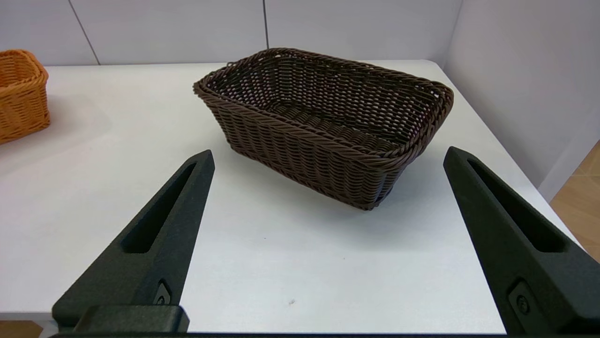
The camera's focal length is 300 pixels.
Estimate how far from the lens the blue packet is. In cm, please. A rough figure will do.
I can't tell, because I don't see any blue packet.

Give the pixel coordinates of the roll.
I'd need a view that shows the roll, and this one doesn't.

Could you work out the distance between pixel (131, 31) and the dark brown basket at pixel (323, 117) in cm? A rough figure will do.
Around 50 centimeters.

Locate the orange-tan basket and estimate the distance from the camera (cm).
(21, 94), 46 centimeters

